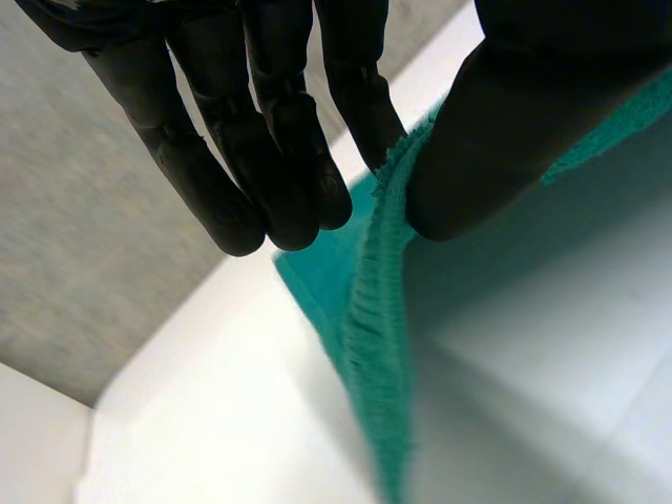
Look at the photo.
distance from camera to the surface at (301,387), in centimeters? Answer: 31 cm
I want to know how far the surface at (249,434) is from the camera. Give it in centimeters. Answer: 31 cm
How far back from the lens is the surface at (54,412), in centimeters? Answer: 53 cm
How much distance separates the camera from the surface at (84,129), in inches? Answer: 20 in
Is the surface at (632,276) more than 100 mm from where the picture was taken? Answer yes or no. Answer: yes
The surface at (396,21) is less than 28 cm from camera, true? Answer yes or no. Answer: no
